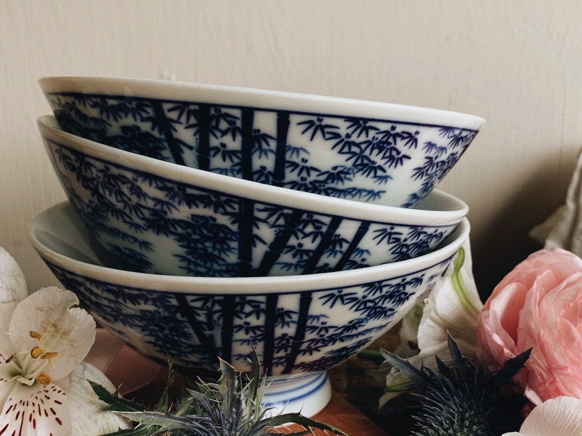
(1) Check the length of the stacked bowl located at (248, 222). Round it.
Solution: 11 centimetres
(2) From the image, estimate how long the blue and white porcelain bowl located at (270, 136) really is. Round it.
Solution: 11 centimetres
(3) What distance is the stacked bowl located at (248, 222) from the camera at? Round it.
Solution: 21 centimetres
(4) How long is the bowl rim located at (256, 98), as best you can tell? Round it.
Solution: 11 centimetres
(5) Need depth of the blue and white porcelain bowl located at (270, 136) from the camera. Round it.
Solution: 21 centimetres
